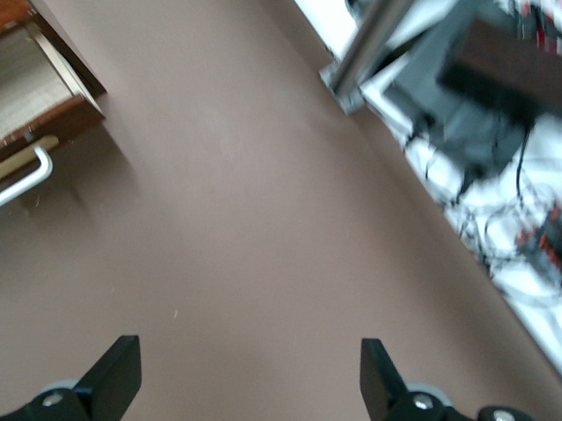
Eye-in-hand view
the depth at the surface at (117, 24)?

61cm

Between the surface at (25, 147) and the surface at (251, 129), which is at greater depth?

the surface at (251, 129)

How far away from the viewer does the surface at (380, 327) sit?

61cm

